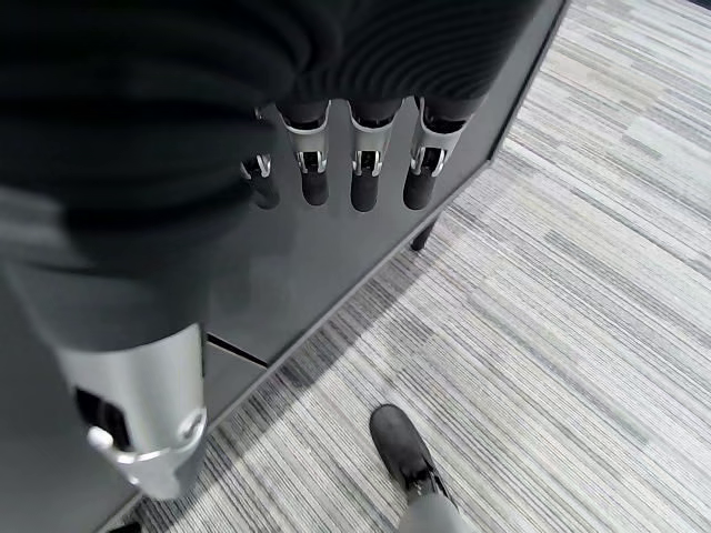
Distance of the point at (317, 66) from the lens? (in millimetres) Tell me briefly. Looks like 64 millimetres.
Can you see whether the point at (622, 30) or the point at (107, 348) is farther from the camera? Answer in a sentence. The point at (622, 30), it's more distant.
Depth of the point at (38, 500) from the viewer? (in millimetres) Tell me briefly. Close to 222 millimetres.
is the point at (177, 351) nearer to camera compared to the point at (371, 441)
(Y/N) Y.
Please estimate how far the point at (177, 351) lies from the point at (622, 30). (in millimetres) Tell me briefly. Roughly 1445 millimetres.
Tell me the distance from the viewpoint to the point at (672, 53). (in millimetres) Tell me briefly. Maybe 933 millimetres.
